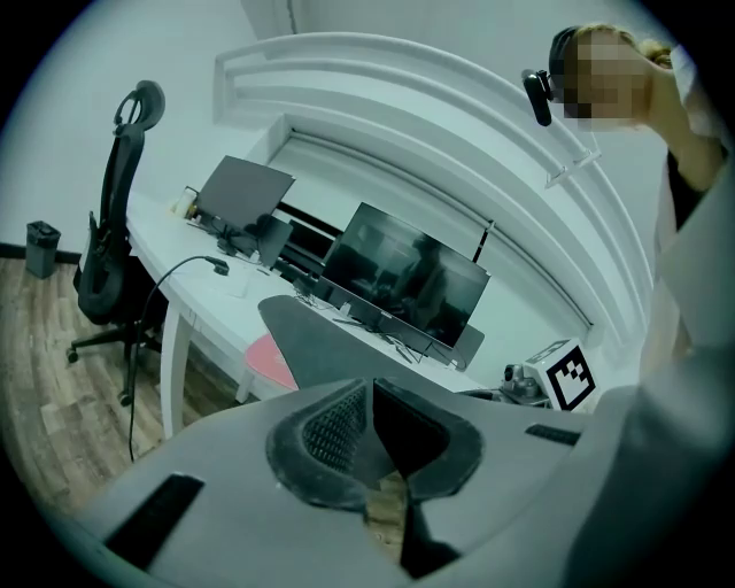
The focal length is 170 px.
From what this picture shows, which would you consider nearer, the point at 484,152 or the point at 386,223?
the point at 386,223

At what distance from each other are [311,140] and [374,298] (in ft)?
4.581

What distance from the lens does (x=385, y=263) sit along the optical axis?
666mm

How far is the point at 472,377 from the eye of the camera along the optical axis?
3.605ft

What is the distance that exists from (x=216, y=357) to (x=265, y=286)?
2.872 feet

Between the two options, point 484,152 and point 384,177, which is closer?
point 484,152

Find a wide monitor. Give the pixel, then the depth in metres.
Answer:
[401,283], 0.663 metres

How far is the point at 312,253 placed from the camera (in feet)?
3.813

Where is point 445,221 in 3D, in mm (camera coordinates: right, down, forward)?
(532, -501, 1100)

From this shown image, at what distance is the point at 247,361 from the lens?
0.199m

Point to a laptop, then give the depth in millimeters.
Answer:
(272, 242), 802 millimeters

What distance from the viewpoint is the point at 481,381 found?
1098 millimetres

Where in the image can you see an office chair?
[109,231]

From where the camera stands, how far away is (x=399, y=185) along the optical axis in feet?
3.619

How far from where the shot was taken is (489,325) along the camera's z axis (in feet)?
3.600

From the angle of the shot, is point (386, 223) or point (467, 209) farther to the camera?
point (467, 209)

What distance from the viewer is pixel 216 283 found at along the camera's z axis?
0.313 meters

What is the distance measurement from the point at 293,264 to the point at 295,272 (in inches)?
2.45

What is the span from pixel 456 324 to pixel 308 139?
1.663 meters

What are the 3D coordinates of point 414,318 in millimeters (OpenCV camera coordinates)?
(178, 102, 663)
